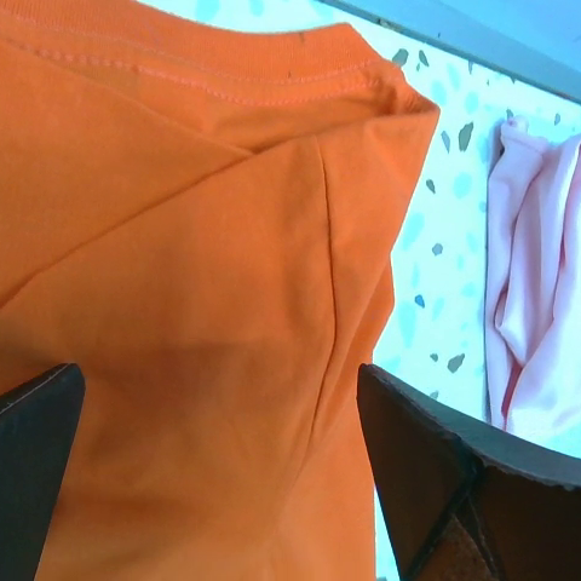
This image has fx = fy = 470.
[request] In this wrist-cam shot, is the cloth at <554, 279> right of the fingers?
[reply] Yes.
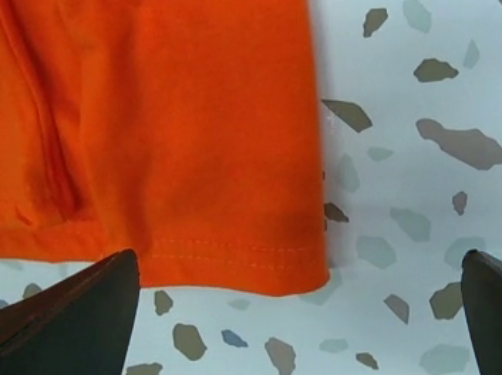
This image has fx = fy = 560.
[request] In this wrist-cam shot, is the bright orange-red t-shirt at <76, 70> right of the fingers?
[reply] No.
